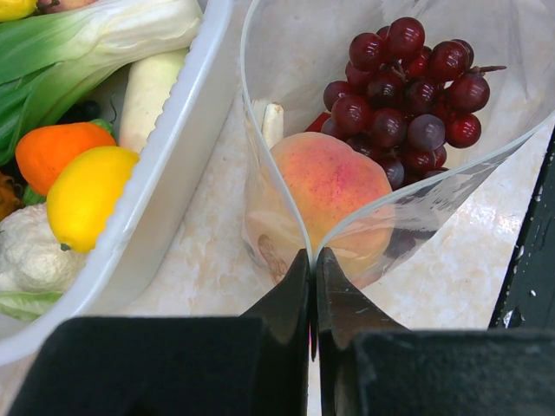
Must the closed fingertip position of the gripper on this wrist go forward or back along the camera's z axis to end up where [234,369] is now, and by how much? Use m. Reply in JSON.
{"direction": "back", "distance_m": 0.116}

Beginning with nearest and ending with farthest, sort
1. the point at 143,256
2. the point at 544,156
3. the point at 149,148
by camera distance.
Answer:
the point at 149,148, the point at 143,256, the point at 544,156

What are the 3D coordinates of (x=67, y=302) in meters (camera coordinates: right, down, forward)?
(-0.122, 0.055, 0.231)

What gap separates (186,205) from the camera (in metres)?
0.38

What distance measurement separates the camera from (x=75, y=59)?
1.056ft

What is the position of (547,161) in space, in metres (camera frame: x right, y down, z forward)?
(0.276, -0.048, 0.354)

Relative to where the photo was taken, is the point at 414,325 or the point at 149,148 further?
the point at 414,325

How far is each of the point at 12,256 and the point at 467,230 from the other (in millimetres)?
384

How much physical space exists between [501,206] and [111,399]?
398 mm

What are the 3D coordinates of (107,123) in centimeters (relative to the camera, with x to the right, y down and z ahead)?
(-16.8, -8.5, 39.2)

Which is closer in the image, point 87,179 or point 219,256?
point 87,179

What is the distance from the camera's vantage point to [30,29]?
1.040 ft

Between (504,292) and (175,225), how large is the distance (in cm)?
32.1

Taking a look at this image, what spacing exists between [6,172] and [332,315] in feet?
1.26

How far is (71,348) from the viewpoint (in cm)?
3.5

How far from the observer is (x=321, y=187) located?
16.8cm

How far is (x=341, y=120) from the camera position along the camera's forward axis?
19.9 centimetres

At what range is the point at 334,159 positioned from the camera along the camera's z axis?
0.568 ft

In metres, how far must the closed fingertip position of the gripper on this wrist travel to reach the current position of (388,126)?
0.09

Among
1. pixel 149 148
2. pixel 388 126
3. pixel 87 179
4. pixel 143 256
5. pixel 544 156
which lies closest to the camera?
pixel 388 126

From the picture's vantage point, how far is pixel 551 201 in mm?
344

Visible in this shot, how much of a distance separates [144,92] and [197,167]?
3.18 inches

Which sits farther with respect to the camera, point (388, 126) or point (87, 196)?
point (87, 196)

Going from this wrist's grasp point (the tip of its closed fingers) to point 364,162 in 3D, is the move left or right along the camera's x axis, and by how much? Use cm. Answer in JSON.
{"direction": "right", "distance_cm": 2.7}

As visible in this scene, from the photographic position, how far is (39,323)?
9.12 inches

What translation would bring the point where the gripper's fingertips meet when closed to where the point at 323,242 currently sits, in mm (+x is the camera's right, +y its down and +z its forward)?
(1, -7, -10)

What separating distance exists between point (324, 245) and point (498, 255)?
0.28 m
